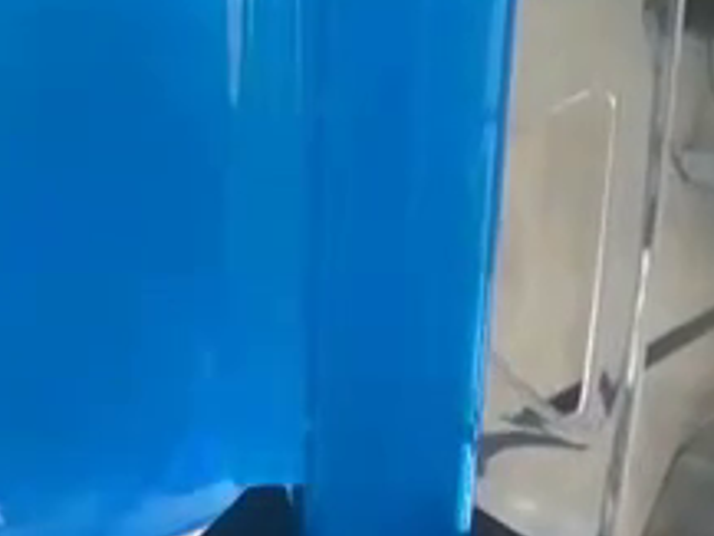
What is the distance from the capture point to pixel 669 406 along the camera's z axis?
9.757 ft

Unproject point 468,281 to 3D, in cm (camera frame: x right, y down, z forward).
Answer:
(0.8, 0.1, 7.6)

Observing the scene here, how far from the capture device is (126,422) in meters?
0.238

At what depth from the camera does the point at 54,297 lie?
0.219 metres

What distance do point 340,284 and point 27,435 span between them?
162 millimetres

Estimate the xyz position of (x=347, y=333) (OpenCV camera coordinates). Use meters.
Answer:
(-0.001, 0.005, 0.077)

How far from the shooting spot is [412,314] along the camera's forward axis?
7.6 centimetres

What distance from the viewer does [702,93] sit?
9.167 ft

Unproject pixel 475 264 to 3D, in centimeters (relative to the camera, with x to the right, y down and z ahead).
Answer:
(0.8, 0.0, 7.5)

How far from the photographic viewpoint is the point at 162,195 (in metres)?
0.238

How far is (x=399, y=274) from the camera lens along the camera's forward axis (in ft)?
0.249

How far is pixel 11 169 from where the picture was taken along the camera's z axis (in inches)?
8.14

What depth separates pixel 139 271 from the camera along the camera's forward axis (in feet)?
0.773
